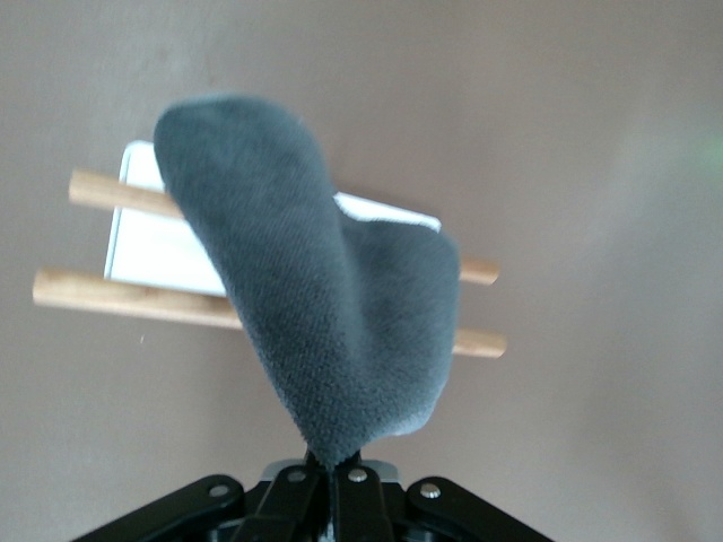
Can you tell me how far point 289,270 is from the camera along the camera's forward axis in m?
0.137

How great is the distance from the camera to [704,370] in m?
0.521

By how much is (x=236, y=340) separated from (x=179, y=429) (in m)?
0.085

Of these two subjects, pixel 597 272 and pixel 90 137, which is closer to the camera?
pixel 90 137

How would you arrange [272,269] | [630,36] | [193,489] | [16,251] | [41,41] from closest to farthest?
[193,489] < [272,269] < [41,41] < [16,251] < [630,36]

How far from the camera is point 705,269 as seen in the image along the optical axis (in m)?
0.478

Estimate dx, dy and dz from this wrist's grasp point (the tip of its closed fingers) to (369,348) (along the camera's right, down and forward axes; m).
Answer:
(0.012, -0.040, -0.027)

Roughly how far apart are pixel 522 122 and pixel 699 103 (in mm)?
202

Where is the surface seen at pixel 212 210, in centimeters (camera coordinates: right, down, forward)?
(-5.0, -2.1, 14.3)

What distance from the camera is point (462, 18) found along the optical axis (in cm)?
33.3

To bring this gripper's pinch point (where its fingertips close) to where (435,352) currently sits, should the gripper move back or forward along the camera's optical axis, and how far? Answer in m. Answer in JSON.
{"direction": "back", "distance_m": 0.020}

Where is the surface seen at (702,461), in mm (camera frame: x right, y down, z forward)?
(436, 240, 563)

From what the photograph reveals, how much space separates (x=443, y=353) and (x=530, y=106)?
0.984 ft

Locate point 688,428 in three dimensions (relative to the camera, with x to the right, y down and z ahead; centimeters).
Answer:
(40.1, 18.9, 53.8)

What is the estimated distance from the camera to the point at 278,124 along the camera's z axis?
0.156 metres

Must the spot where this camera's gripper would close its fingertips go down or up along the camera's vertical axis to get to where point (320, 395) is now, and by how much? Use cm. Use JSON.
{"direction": "up", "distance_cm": 2.7}

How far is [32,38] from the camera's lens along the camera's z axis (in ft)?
0.851

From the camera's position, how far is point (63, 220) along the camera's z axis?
286mm

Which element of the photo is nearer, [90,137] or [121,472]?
[90,137]

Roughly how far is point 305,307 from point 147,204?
127 millimetres

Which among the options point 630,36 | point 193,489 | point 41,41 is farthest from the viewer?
point 630,36

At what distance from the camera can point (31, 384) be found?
0.303 m

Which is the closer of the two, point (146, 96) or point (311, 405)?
point (311, 405)

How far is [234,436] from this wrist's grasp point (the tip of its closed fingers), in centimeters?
22.7

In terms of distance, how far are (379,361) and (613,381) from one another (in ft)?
1.454

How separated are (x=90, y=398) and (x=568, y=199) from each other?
0.428m

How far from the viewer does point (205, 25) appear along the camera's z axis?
0.284 m
